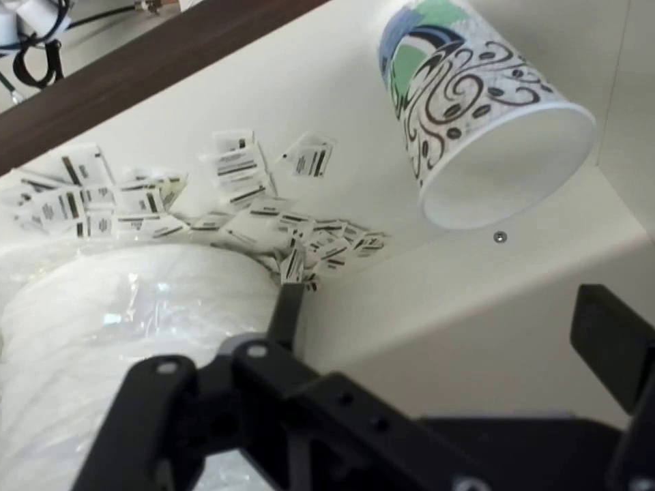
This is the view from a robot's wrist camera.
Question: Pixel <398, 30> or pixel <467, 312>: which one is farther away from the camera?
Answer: Pixel <467, 312>

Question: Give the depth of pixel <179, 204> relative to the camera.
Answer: 360 millimeters

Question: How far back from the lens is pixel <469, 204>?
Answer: 254 millimeters

